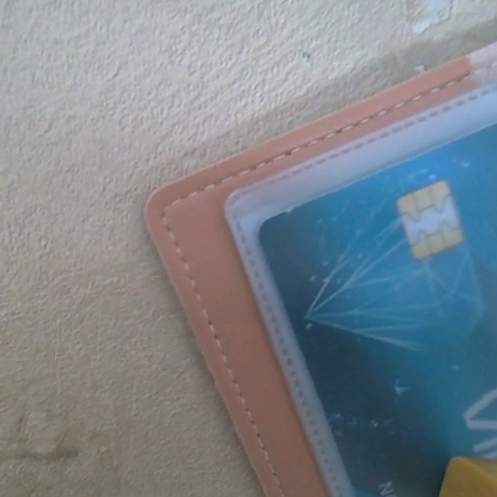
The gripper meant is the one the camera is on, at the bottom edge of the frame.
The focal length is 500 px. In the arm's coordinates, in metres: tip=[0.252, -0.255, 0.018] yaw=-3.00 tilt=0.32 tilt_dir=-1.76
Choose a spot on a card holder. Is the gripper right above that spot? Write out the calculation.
Card holder: pixel (214, 331)
Where the gripper would land: (185, 474)
Error right in the image ≈ 0.004 m
Error up in the image ≈ 0.030 m
Image right, in the arm's axes = (cos(yaw), sin(yaw)) = (cos(-3.00), sin(-3.00)) = (-0.990, -0.141)
Image up, in the arm's axes = (-sin(yaw), cos(yaw)) = (0.141, -0.990)
Move = error right * image right + error up * image up = 0.004 * (-0.990, -0.141) + 0.030 * (0.141, -0.990) = (0.000, -0.030) m
Goal = tip + move = (0.252, -0.255) + (0.000, -0.030) = (0.252, -0.285) m
Distance to move = sqrt(0.000^2 + (-0.030)^2) = 0.030 m
Lined up (within 0.02 m)? 0.030 >= 0.02, so no
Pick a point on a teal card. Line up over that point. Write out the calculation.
Teal card: pixel (393, 369)
Where the gripper would land: (185, 474)
Error right in the image ≈ 0.036 m
Error up in the image ≈ 0.023 m
Image right, in the arm's axes = (cos(yaw), sin(yaw)) = (cos(-3.00), sin(-3.00)) = (-0.990, -0.141)
Image up, in the arm's axes = (-sin(yaw), cos(yaw)) = (0.141, -0.990)
Move = error right * image right + error up * image up = 0.036 * (-0.990, -0.141) + 0.023 * (0.141, -0.990) = (-0.032, -0.028) m
Goal = tip + move = (0.252, -0.255) + (-0.032, -0.028) = (0.220, -0.283) m
Distance to move = sqrt((-0.032)^2 + (-0.028)^2) = 0.043 m
Lined up to begin with (within 0.02 m)? 0.043 >= 0.02, so no
